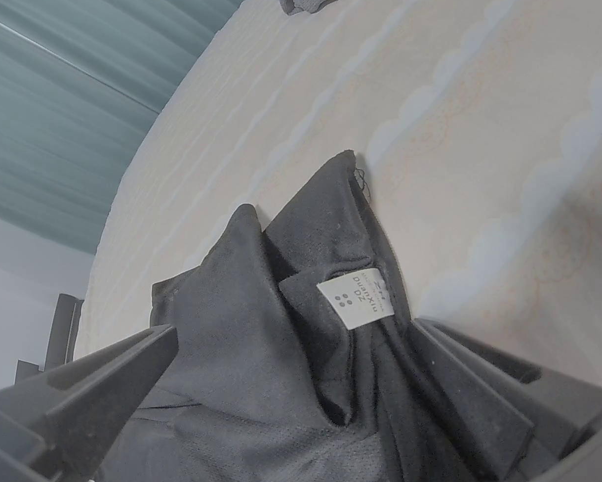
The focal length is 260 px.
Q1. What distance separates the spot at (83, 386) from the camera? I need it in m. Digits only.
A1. 0.047

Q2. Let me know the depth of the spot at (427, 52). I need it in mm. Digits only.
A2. 120

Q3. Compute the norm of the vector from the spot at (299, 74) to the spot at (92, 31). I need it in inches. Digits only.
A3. 60.8

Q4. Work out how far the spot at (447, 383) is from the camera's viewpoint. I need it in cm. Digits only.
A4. 7.2

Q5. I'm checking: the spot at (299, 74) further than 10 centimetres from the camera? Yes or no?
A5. yes

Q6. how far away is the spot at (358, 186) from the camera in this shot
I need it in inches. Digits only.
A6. 4.9

